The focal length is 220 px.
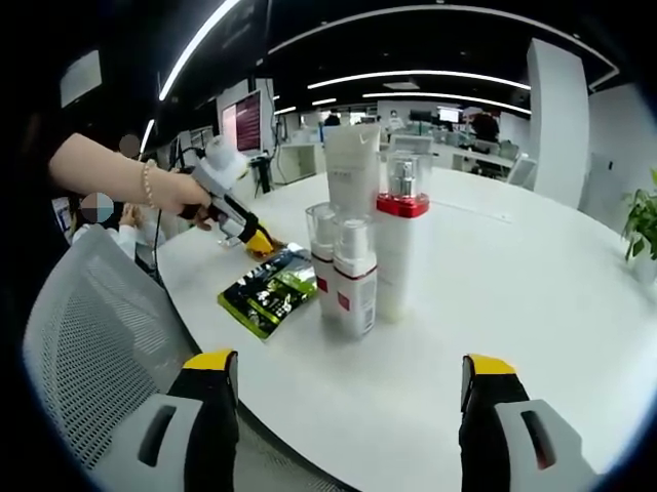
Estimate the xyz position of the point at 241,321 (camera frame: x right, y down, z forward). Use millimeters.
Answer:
(-118, 79, 229)

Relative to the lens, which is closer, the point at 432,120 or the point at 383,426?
the point at 383,426

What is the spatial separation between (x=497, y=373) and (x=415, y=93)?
5769 mm

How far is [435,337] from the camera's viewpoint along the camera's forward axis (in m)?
0.20

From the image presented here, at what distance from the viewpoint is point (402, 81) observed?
3731 mm

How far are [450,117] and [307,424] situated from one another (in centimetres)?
541.5

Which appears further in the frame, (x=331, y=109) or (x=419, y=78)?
(x=331, y=109)

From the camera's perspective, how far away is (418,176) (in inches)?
5.99

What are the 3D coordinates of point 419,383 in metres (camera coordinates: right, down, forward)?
(0.069, 0.114, 0.158)

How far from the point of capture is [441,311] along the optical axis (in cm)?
22.6

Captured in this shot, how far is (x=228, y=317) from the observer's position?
0.777ft

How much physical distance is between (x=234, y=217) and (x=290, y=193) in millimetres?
401

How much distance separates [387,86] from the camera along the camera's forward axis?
13.217 ft

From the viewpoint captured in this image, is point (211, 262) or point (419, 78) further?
point (419, 78)

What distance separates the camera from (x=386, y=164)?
159 millimetres

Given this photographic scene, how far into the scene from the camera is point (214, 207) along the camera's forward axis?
0.902ft

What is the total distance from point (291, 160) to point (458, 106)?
407.9 cm

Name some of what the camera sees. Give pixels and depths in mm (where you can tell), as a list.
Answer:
- grey mesh chair (92,349)
- pack (269,292): 267 mm
